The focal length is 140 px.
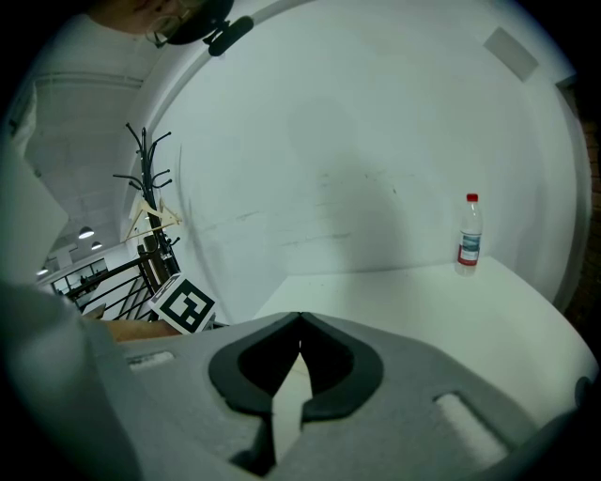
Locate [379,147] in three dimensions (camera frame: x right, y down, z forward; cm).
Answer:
(24.3, -28.1, 36.5)

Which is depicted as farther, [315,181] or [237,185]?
[237,185]

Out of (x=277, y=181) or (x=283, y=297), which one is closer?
(x=283, y=297)

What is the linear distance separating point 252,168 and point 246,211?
0.620 ft

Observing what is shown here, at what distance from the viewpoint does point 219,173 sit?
2.005 feet

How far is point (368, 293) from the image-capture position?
0.37m

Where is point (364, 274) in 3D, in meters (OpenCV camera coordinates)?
(0.222, 0.128, 0.467)

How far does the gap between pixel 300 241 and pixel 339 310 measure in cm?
29.1

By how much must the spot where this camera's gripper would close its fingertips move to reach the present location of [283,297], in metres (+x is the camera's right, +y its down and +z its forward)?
(-0.055, 0.147, 0.353)

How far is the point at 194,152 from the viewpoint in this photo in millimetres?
643

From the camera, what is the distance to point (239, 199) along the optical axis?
1.984 feet

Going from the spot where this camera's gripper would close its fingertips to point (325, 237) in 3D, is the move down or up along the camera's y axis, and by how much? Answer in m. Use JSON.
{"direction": "up", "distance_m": 0.058}

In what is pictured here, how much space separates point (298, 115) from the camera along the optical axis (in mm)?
416

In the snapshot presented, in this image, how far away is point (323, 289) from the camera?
450 millimetres

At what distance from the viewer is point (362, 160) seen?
396 millimetres

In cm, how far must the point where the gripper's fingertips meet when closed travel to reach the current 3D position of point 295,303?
34.1

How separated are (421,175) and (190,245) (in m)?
1.33

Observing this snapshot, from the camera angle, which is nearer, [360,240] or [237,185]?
[360,240]

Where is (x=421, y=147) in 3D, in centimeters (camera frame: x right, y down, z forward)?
(36.8, -27.9, 31.5)

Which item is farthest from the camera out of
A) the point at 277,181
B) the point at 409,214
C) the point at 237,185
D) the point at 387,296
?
the point at 237,185

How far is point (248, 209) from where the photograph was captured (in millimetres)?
601

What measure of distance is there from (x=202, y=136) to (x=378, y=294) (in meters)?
1.08

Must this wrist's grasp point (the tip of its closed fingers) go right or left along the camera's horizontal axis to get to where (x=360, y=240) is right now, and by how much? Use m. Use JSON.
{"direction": "right", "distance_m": 0.207}

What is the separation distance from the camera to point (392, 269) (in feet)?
1.45

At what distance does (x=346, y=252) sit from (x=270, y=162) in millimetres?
441

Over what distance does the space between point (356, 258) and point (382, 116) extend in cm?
48.8

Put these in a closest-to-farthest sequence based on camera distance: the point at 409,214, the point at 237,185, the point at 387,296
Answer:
the point at 387,296 < the point at 409,214 < the point at 237,185
